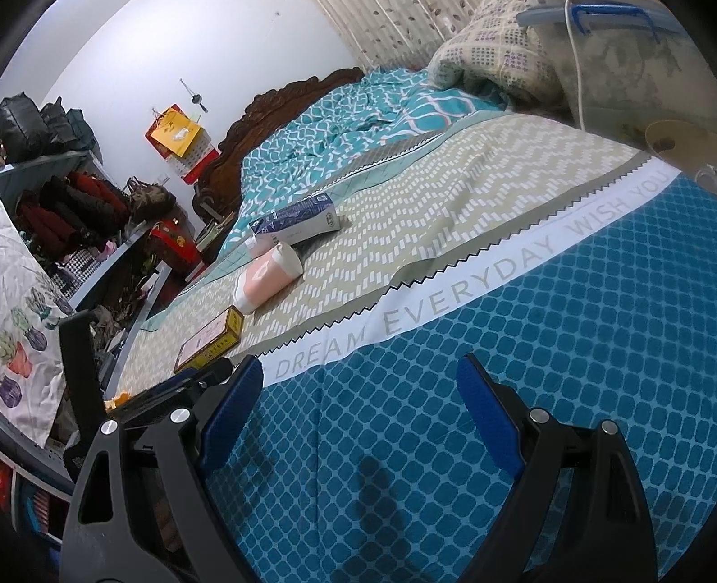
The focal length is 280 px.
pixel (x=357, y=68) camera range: 180.8 centimetres
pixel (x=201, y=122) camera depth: 165.6 centimetres
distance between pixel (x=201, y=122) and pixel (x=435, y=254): 233.9 centimetres
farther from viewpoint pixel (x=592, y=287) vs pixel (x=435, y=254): pixel (x=435, y=254)
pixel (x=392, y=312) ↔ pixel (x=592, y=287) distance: 14.5 centimetres
